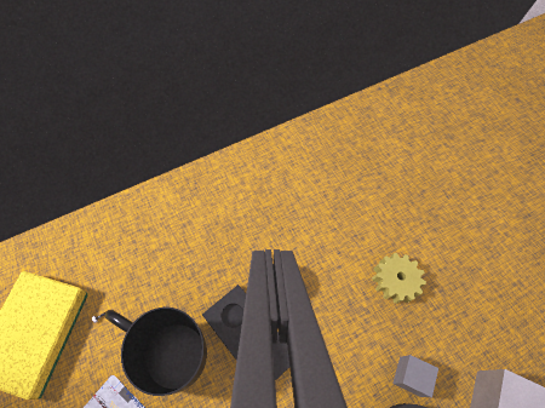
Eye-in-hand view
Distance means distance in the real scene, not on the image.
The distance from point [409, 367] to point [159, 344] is 24.8cm.
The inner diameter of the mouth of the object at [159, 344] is 6.8cm.
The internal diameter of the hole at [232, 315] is 2.5cm.
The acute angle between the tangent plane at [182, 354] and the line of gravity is 90 deg.
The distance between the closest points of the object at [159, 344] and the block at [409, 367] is 18.7cm.
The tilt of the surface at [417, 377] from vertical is 90 deg.
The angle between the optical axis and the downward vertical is 25 deg.
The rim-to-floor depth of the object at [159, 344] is 7.5cm.
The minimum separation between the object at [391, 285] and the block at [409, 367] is 5.4cm.
